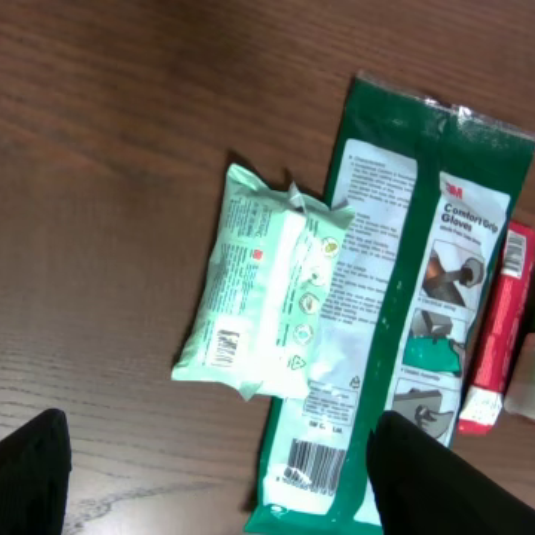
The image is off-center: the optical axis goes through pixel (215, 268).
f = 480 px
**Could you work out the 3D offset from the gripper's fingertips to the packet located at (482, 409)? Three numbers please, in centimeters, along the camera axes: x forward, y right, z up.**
24.6, 19.0, -6.7

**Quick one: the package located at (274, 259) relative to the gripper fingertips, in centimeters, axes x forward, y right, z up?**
18.4, 3.4, 3.9

